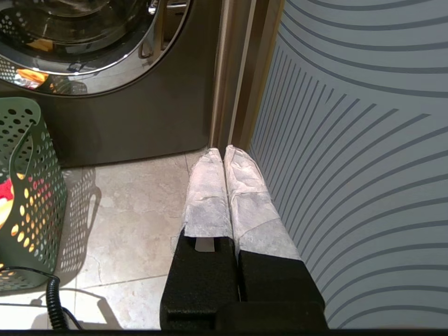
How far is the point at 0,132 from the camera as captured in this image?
0.724 metres

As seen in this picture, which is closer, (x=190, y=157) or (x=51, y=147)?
(x=51, y=147)

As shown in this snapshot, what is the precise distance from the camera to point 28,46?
606 millimetres

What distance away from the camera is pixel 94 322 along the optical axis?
0.668 metres

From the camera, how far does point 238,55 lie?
278 mm

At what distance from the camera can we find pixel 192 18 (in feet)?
2.158

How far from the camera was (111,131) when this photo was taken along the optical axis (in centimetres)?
83.5

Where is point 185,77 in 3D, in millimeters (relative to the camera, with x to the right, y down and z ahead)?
(-101, -234, 767)

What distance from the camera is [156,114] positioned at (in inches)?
32.76

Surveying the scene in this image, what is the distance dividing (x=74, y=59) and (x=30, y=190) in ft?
1.000

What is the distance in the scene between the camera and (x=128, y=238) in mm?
812

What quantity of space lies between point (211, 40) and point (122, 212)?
1.725ft

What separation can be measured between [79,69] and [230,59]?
523 mm

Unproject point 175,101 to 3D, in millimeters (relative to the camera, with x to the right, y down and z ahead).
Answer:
(-134, -183, 816)

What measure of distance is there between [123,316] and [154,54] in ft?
2.024
